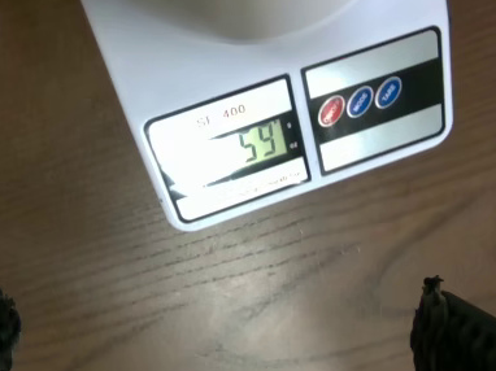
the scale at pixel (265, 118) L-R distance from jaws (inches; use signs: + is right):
0.9
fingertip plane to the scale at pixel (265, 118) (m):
0.111
